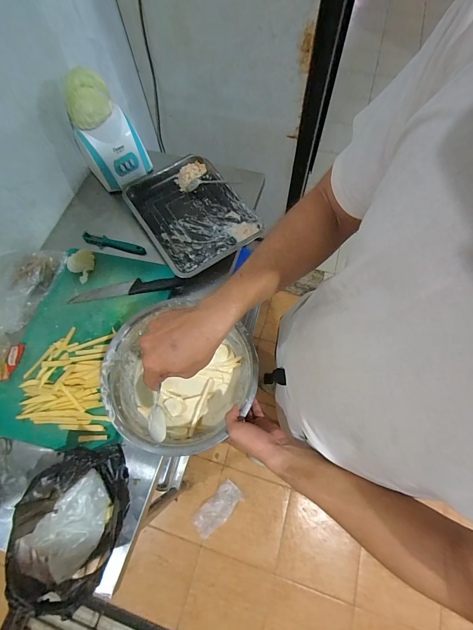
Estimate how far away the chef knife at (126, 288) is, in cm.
69.4
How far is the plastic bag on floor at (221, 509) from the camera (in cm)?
120.3
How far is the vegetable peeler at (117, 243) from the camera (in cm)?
75.7
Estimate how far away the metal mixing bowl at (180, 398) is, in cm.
56.4
